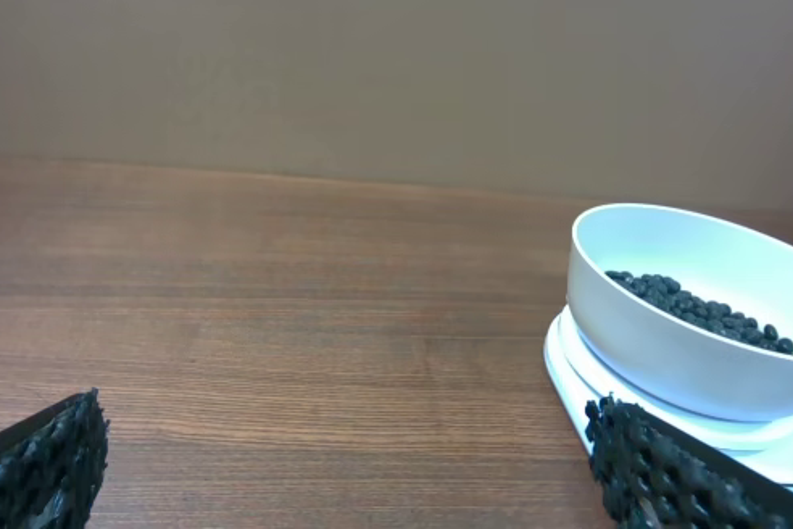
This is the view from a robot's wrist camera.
Lateral offset direction of the white scale at pixel (787,447) relative to the TCP: left or right?
Answer:
Right.
Should the hand be moved left or right to match up with the white bowl at pixel (730,381)?
Answer:
Right.
Forward gap along the gripper's axis between gripper tips and the white bowl at pixel (730,381) in centimeters? A rough figure will do. Spell it out.
Answer:
Thirteen centimetres.
Along the approach direction, how far is the white scale at pixel (787,447) past the fingertips in centimeters? A rough figure will do. Spell it out.
Answer:
Fourteen centimetres.
